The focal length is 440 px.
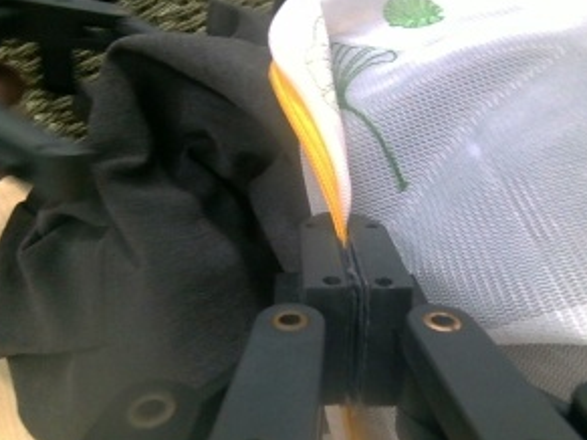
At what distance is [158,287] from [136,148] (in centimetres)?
5.5

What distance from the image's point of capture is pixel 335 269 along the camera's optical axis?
0.275ft

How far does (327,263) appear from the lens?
0.281 ft

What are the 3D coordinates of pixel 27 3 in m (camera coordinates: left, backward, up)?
(0.116, -0.192, 0.094)

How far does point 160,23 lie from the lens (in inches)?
12.80

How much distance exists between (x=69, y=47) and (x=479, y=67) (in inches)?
7.36

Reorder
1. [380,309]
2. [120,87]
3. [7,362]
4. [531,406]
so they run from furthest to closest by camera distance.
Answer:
1. [7,362]
2. [120,87]
3. [380,309]
4. [531,406]

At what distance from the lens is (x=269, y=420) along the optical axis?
1.98 inches

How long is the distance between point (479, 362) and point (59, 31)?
0.225m

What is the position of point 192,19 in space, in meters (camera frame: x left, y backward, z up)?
(0.078, -0.339, 0.155)

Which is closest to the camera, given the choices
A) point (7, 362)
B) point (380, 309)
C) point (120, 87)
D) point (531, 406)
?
point (531, 406)

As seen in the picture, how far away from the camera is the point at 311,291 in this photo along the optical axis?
0.077 m

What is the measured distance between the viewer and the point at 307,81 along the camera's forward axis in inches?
4.65

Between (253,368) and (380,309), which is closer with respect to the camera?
(253,368)

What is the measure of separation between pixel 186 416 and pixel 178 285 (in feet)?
0.329

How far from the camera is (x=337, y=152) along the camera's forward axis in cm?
10.5

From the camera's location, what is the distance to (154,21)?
322 mm

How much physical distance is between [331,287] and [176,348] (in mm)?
89

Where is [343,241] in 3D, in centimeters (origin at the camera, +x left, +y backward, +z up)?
(-1.1, -9.7, -0.5)

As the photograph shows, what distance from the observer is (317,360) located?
6.0 centimetres

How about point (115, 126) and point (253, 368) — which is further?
point (115, 126)

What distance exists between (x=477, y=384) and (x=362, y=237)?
0.147ft
